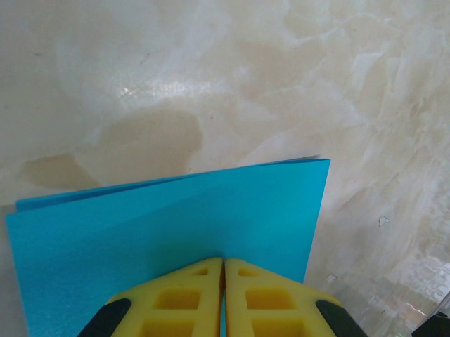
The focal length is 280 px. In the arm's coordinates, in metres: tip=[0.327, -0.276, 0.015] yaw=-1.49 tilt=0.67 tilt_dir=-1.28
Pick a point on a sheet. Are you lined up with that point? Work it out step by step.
Sheet: at (176, 225)
Going straight down, the gripper lands at: (221, 270)
Error right in the image ≈ -0.016 m
Error up in the image ≈ 0.024 m
Image right, in the arm's axes = (cos(yaw), sin(yaw)) = (cos(-1.49), sin(-1.49)) = (0.081, -0.997)
Image up, in the arm's axes = (-sin(yaw), cos(yaw)) = (0.997, 0.081)
Move = error right · image right + error up · image up = -0.016 · (0.081, -0.997) + 0.024 · (0.997, 0.081) = (0.023, 0.018) m
Target = tip + move = (0.327, -0.276) + (0.023, 0.018) = (0.350, -0.258) m
Distance to move = √(0.023² + 0.018²) = 0.029 m
Lined up (within 0.02 m)? 0.029 ≥ 0.02, so no
